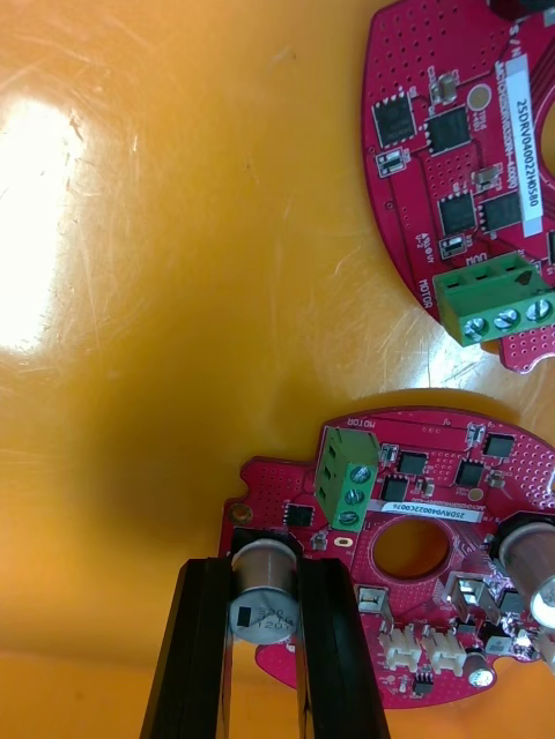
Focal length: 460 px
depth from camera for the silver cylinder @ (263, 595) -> 0.092 metres
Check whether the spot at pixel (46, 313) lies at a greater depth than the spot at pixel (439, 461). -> No
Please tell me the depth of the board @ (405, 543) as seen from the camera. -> 0.119 metres
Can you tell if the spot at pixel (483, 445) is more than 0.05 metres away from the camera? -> Yes
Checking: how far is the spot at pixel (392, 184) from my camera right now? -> 0.077 metres
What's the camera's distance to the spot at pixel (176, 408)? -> 0.095 metres
